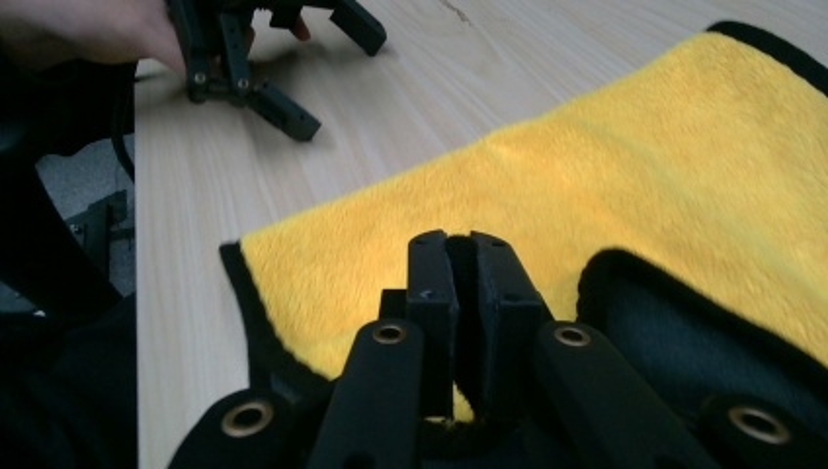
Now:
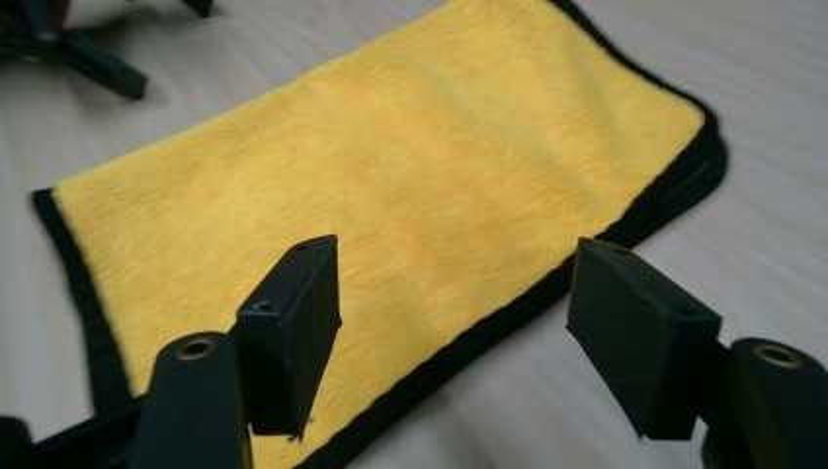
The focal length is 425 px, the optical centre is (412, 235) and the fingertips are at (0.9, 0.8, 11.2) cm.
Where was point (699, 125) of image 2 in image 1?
out of view
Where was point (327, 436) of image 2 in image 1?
out of view
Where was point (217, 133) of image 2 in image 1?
[393, 195]
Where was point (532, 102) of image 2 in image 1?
[768, 203]
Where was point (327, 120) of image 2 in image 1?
[510, 191]
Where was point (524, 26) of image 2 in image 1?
[759, 104]
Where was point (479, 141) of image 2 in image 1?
[707, 247]
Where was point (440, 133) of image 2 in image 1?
[652, 228]
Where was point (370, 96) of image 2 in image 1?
[560, 168]
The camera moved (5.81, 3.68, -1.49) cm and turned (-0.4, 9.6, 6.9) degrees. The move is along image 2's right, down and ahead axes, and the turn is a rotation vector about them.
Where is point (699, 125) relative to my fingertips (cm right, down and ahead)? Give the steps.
Match in image 1: out of view, so can't triangulate
Depth by eye ≈ 21.3 cm
Right of the camera = (x - centre x) · depth / focal length = (699 - 412) · 21.3 / 425 = 14.4 cm
Down from the camera = (y - centre y) · depth / focal length = (125 - 235) · 21.3 / 425 = -5.5 cm
From the fingertips = (right, down, depth) - fingertips = (14.4, -5.5, 21.3) - (0.9, 0.8, 11.2) = (13.5, -6.3, 10.1) cm
Between the fingers? no
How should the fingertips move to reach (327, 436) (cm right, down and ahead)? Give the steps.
Match in image 1: out of view, so can't triangulate
Depth by eye ≈ 15.0 cm
Right of the camera = (x - centre x) · depth / focal length = (327 - 412) · 15.0 / 425 = -3.0 cm
Down from the camera = (y - centre y) · depth / focal length = (436 - 235) · 15.0 / 425 = 7.1 cm
From the fingertips = (right, down, depth) - fingertips = (-3.0, 7.1, 15.0) - (0.9, 0.8, 11.2) = (-3.9, 6.3, 3.8) cm
Between the fingers? no
